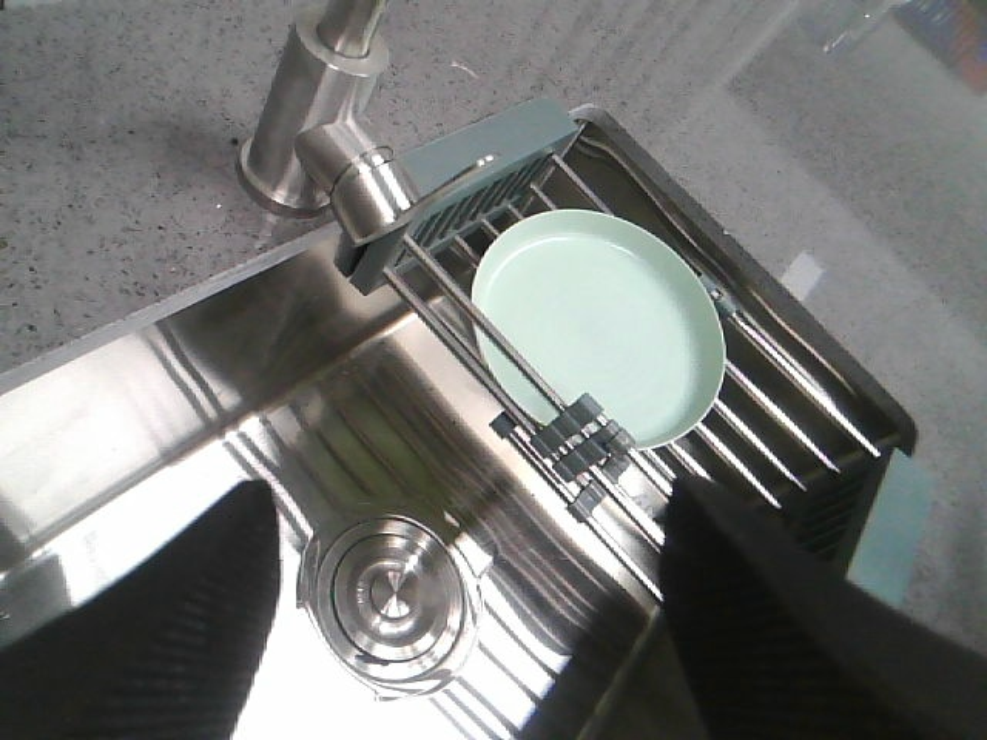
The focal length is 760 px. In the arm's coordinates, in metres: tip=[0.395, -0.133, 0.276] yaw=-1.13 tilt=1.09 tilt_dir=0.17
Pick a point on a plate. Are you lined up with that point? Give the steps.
Plate: at (602, 330)
Spot straight below the gripper: below the picture
Offset right in the picture ≈ 0.231 m
Offset up in the picture ≈ 0.288 m
Picture right, in the arm's axes = (cos(yaw), sin(yaw)) = (cos(-1.13), sin(-1.13)) = (0.427, -0.904)
Picture up, in the arm's axes = (-sin(yaw), cos(yaw)) = (0.904, 0.427)
Move = offset right × picture right + offset up × picture up = 0.231 × (0.427, -0.904) + 0.288 × (0.904, 0.427) = (0.359, -0.086) m
Goal = tip + move = (0.395, -0.133) + (0.359, -0.086) = (0.754, -0.219) m
Length of the move = √(0.359² + (-0.086)²) = 0.369 m
Lined up (within 0.02 m)? 0.369 ≥ 0.02, so no
